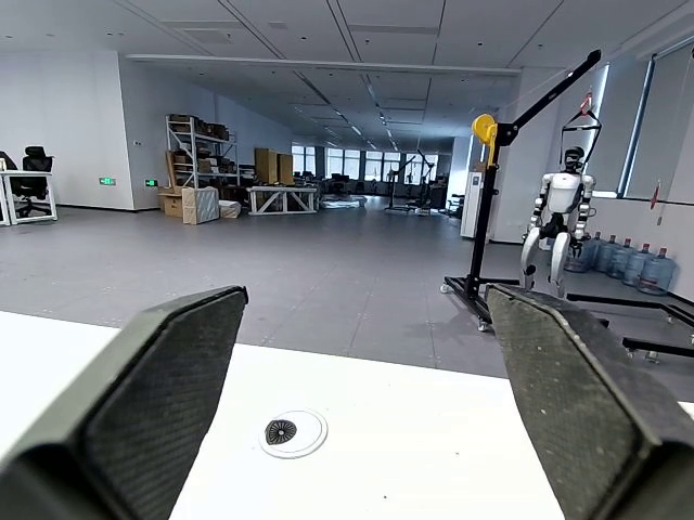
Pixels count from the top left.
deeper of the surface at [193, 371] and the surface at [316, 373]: The surface at [316, 373]
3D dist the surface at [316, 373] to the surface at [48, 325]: 15.2 inches
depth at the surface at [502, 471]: 10.5 inches
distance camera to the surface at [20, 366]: 14.1 inches
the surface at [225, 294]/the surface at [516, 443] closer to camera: The surface at [225, 294]
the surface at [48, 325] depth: 17.8 inches
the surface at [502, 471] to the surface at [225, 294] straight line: 11.0 inches
